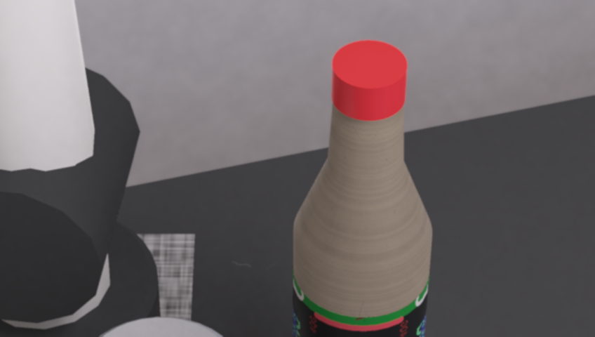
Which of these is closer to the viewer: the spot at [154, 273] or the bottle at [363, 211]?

The bottle at [363, 211]

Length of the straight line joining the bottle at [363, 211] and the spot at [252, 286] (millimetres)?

210 millimetres

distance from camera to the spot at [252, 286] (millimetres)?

964 millimetres

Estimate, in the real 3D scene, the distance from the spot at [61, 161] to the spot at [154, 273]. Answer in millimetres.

115 millimetres

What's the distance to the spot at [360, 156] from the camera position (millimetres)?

750 millimetres

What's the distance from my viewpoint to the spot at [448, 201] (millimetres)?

1011 millimetres

